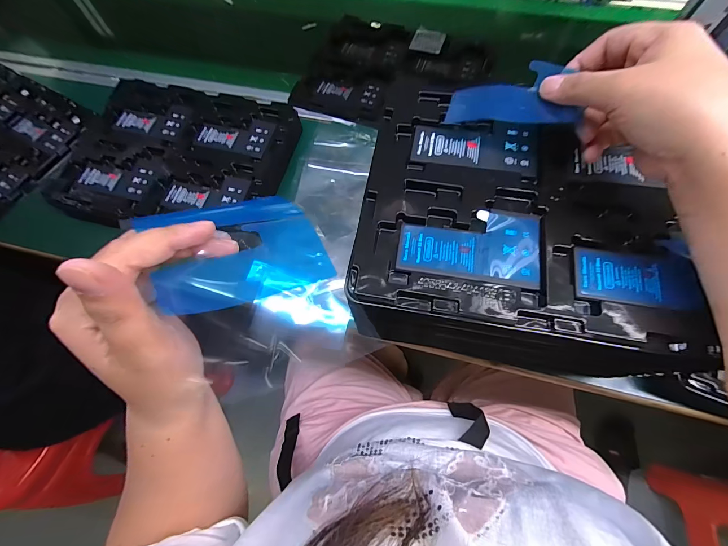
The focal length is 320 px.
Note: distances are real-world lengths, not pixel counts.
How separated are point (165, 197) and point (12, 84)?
1.327 ft

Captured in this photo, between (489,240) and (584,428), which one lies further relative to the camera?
(584,428)

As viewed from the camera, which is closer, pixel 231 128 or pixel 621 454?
pixel 231 128

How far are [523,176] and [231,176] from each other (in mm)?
340

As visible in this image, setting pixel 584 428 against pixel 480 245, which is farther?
pixel 584 428

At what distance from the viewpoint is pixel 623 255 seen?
0.232m

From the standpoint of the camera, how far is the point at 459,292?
8.72 inches

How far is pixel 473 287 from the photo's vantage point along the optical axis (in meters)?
0.223

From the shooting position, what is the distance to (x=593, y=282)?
226 millimetres

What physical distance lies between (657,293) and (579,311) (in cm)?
5.6

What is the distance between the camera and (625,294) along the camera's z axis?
0.725 feet

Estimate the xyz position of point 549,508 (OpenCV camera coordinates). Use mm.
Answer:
(116, 148, 200)

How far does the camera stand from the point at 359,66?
51.3 cm

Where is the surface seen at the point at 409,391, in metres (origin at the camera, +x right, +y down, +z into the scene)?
(0.086, 0.222, 0.599)

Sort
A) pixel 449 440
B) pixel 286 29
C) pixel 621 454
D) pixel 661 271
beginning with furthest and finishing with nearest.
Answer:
pixel 621 454, pixel 286 29, pixel 449 440, pixel 661 271

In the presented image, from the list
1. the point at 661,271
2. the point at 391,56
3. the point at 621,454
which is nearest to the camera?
the point at 661,271

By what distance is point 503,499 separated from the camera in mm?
213

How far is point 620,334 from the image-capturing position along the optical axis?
21.2 centimetres

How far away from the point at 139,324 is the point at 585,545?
9.86 inches

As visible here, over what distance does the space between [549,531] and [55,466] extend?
83.7 cm

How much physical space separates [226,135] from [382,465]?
44.1 cm

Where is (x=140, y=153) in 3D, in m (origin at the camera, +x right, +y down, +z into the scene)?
(-0.298, -0.160, 0.426)

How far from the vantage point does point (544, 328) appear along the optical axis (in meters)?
0.218
